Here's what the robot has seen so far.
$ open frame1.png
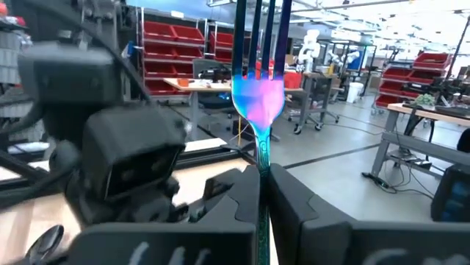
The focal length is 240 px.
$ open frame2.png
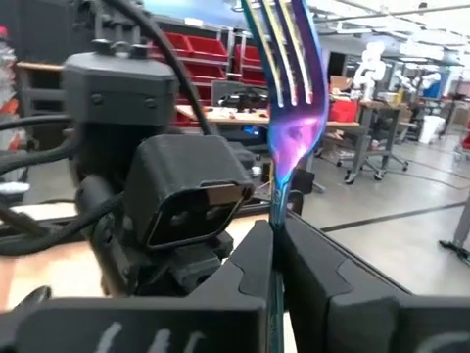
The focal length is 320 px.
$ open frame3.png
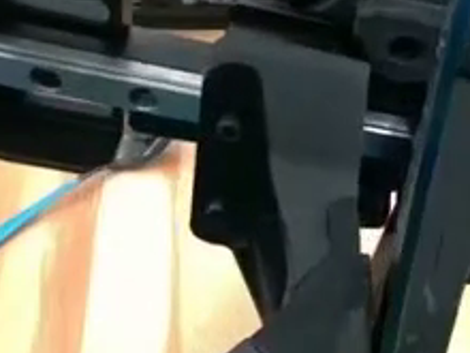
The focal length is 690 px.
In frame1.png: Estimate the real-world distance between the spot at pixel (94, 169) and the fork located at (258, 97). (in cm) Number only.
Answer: 11.1
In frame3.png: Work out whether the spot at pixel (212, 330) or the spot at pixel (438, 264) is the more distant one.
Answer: spot at pixel (212, 330)
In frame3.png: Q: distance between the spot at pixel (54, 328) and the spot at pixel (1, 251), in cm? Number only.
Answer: 6.9
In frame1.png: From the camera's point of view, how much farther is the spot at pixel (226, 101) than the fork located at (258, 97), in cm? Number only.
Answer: 348.8
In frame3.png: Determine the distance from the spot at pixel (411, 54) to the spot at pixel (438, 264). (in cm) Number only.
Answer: 5.2
